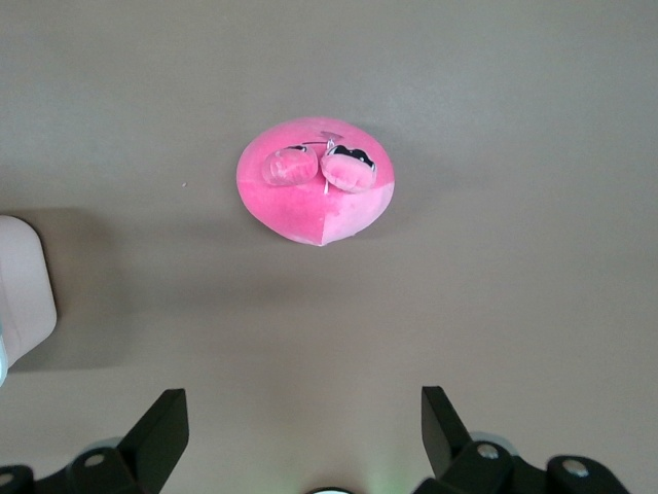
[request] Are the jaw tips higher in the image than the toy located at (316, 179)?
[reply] No.
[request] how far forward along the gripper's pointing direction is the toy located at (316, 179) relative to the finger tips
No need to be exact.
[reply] 249 mm along the approach axis.
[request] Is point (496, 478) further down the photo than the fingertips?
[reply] Yes.
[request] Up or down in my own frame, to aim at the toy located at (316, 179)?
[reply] Should be up.
